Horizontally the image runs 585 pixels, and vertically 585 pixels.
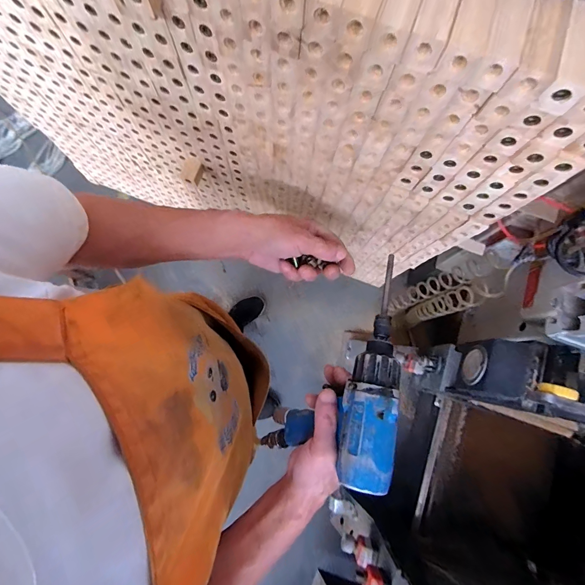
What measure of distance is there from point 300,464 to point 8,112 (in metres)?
2.459

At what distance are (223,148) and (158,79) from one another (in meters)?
0.108

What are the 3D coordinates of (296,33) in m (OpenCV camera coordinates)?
(0.003, -0.192, 0.250)

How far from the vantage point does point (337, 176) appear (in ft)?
1.361

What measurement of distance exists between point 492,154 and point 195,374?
34.8 centimetres

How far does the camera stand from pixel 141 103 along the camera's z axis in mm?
436

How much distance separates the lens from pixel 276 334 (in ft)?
4.650

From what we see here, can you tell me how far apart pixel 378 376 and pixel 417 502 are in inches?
40.16

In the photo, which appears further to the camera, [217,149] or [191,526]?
[217,149]

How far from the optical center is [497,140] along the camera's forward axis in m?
0.278

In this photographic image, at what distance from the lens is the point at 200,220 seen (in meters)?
0.382

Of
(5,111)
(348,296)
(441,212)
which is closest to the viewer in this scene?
(441,212)

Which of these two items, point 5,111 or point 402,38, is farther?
point 5,111

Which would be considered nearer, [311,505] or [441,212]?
[311,505]

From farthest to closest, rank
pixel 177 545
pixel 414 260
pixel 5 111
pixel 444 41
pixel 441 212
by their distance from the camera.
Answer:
pixel 5 111 → pixel 414 260 → pixel 441 212 → pixel 177 545 → pixel 444 41

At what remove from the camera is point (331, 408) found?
1.128 feet

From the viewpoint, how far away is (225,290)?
4.842 ft

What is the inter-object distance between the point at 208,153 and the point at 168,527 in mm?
445

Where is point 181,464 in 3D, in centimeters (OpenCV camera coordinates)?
(-8.6, 13.5, 26.3)

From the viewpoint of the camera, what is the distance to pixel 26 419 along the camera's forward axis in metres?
0.171

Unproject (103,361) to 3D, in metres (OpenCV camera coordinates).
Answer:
(-0.133, 0.049, 0.238)

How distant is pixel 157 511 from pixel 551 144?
39.6cm

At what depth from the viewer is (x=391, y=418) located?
12.26 inches
